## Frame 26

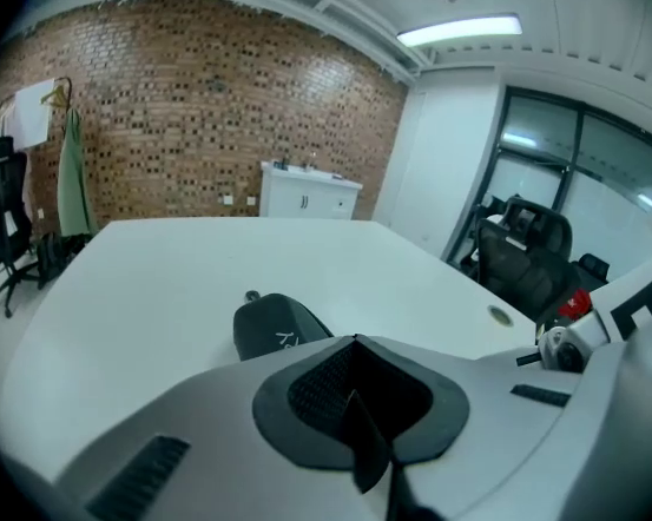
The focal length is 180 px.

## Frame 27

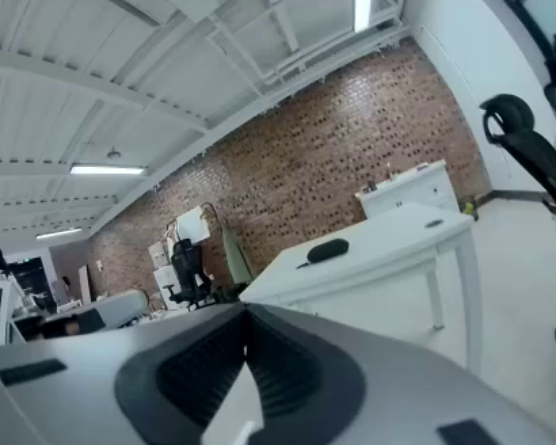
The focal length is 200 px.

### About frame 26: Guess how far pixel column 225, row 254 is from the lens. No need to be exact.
12 inches or so.

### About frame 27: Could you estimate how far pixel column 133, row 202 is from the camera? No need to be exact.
Maybe 150 inches.

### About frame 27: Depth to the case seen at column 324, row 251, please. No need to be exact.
Close to 31 inches.

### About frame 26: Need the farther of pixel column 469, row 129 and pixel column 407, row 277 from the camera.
It's pixel column 469, row 129.

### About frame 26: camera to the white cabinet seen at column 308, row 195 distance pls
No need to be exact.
It's roughly 64 inches from the lens.

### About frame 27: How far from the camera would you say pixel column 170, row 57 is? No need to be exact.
Approximately 59 inches.

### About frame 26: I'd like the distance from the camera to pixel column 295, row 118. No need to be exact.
Its depth is about 61 inches.

